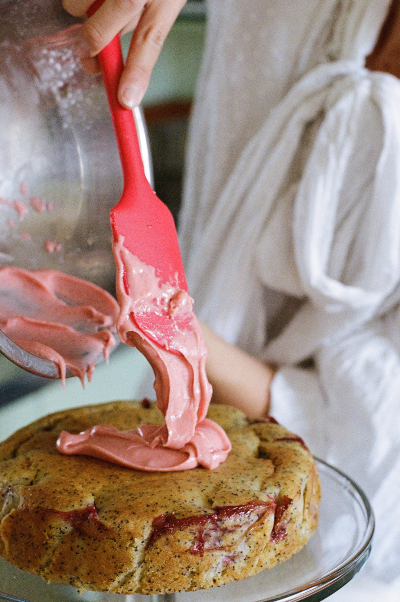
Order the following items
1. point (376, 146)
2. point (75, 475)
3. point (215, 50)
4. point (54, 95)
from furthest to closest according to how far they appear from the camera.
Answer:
point (215, 50), point (376, 146), point (54, 95), point (75, 475)

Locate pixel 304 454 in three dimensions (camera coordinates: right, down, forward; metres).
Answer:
(0.08, 0.12, 0.57)

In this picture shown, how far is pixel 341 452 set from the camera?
783 mm

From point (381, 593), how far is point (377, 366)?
1.00 feet

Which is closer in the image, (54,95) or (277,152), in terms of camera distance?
(54,95)

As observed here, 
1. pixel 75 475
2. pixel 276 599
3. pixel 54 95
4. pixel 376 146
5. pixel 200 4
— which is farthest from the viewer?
pixel 200 4

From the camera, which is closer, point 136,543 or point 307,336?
point 136,543

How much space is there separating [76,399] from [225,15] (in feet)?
2.39

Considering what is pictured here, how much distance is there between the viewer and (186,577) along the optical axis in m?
0.46

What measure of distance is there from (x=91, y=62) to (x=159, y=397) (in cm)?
28

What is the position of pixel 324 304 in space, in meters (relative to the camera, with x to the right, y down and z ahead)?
(0.14, 0.00, 0.79)

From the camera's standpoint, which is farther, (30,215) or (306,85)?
(306,85)

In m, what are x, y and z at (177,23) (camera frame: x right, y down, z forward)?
(-0.05, -0.59, 1.47)

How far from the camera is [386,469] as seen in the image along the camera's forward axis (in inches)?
29.9

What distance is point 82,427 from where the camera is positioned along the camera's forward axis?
590 millimetres

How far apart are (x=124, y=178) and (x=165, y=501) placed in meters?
0.24

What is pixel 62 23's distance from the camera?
1.89ft

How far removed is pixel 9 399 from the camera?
3.67 feet

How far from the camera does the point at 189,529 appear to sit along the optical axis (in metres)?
0.46

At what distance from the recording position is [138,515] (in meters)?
0.46

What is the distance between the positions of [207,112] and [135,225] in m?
0.49

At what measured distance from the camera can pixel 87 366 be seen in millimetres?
537

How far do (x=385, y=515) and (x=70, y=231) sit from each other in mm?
453
